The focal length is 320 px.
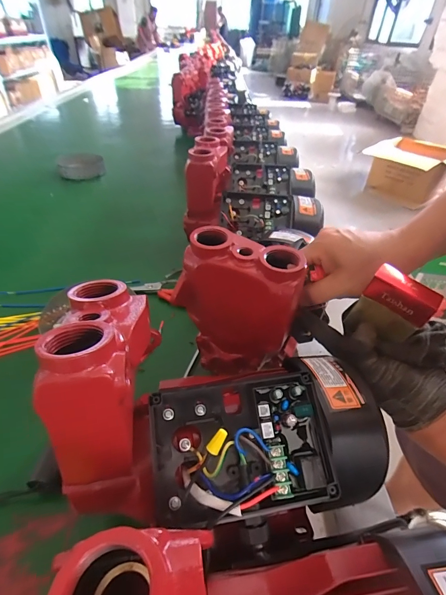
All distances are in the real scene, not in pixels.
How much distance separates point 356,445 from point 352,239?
197 mm

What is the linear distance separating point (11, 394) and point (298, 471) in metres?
0.469

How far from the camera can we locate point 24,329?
0.471m

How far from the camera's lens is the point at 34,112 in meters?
1.476

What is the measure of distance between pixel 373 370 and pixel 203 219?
37.3 centimetres

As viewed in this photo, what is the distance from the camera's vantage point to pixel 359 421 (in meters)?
0.247

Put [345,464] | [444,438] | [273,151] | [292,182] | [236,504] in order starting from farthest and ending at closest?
[273,151]
[292,182]
[444,438]
[345,464]
[236,504]

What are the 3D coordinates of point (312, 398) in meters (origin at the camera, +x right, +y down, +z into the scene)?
(0.068, 0.077, 0.241)

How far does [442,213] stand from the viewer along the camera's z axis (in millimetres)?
313

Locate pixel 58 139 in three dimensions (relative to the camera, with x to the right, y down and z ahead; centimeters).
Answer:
(-63.1, -60.6, 121.2)

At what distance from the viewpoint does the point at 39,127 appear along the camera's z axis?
1.253 m

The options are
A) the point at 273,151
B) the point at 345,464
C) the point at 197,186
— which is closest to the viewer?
the point at 345,464

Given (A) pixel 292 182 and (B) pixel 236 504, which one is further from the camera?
(A) pixel 292 182

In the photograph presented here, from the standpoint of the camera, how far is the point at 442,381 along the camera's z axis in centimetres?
30.9

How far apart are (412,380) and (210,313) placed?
0.202 meters

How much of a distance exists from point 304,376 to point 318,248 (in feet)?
0.500

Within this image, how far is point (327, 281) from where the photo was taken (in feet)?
1.124

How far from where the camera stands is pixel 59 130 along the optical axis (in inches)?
51.85

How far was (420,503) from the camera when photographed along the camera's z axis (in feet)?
2.399

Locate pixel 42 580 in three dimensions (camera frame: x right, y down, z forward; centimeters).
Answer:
(-15.1, 23.7, 26.5)

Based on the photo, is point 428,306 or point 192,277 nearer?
point 428,306

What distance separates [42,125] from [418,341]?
1522 mm

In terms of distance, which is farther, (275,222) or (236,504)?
(275,222)
